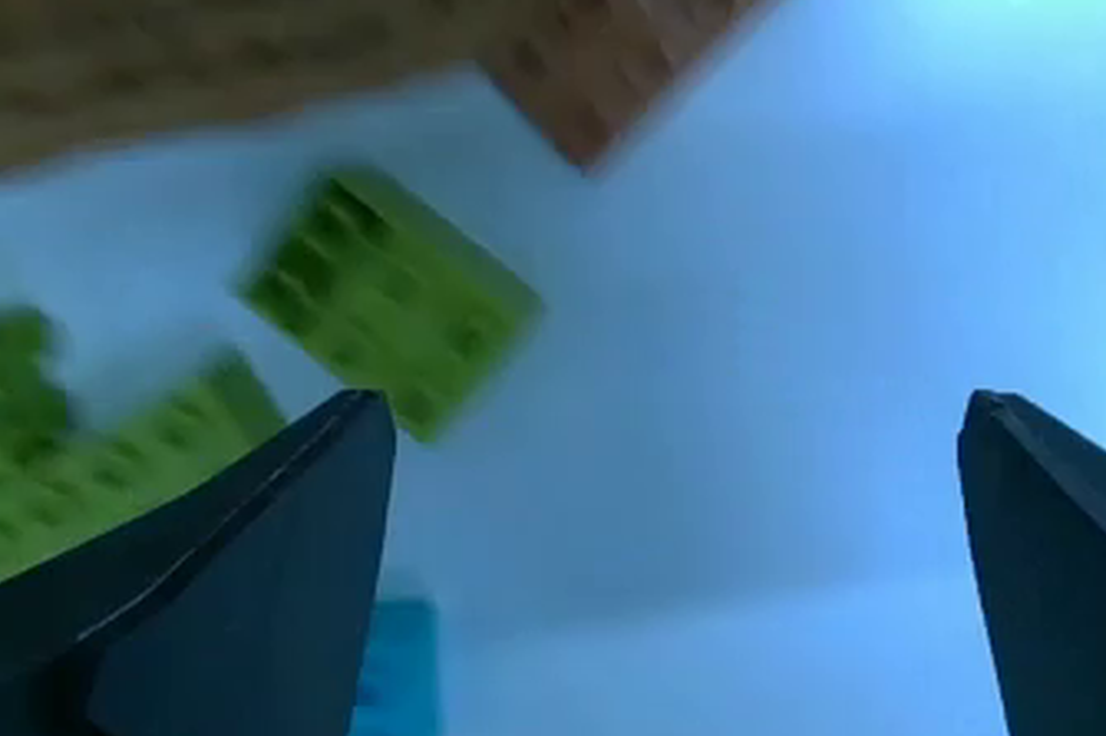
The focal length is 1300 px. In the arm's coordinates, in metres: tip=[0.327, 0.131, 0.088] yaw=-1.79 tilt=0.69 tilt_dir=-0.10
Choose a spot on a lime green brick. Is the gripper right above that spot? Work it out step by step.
Lime green brick: pixel (97, 483)
Spot straight below the gripper: (734, 257)
Offset right in the picture ≈ -0.119 m
Offset up in the picture ≈ -0.040 m
Picture right, in the arm's axes = (cos(yaw), sin(yaw)) = (cos(-1.79), sin(-1.79)) = (-0.217, -0.976)
Picture up, in the arm's axes = (-sin(yaw), cos(yaw)) = (0.976, -0.217)
Move = offset right · picture right + offset up · picture up = -0.119 · (-0.217, -0.976) + (-0.040) · (0.976, -0.217) = (-0.013, 0.125) m
New position = tip + move = (0.327, 0.131) + (-0.013, 0.125) = (0.314, 0.256) m
Length of the move = √((-0.013)² + 0.125²) = 0.126 m
Lined up (within 0.02 m)? 0.126 ≥ 0.02, so no
